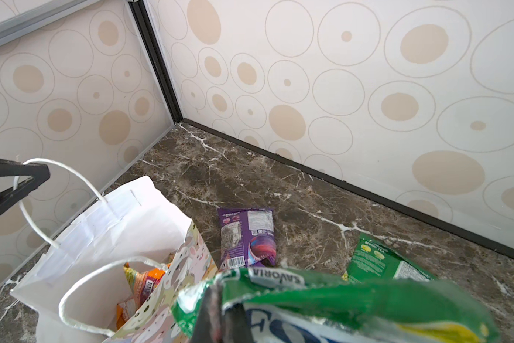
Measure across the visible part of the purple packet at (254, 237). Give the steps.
Real span ≈ 11.1 cm
Edges: (221, 239), (274, 237)
Span in the image = √((274 - 221)² + (239 - 237)²) = 53 px
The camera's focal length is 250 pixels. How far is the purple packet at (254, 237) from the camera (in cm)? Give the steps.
Depth = focal length · real span / span in the image = 250 · 11.1 / 53 = 52.4 cm
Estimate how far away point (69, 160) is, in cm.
69.3
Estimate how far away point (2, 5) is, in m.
0.492
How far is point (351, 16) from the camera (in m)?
0.414
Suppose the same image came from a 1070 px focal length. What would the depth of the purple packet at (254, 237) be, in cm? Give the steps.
Depth = focal length · real span / span in the image = 1070 · 11.1 / 53 = 224.1 cm
